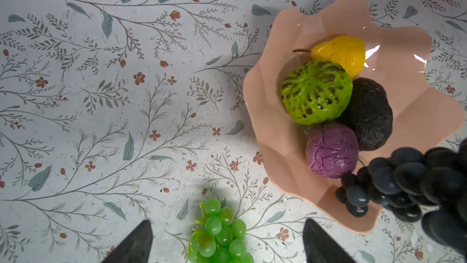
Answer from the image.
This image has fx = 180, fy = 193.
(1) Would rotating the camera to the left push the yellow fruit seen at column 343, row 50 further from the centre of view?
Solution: yes
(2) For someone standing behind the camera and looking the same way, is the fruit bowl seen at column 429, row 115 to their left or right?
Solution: right
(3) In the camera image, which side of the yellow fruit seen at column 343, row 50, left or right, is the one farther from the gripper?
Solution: right
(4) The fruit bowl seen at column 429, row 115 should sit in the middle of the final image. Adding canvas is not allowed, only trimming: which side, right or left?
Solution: left
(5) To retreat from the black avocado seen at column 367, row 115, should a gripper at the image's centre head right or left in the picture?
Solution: left
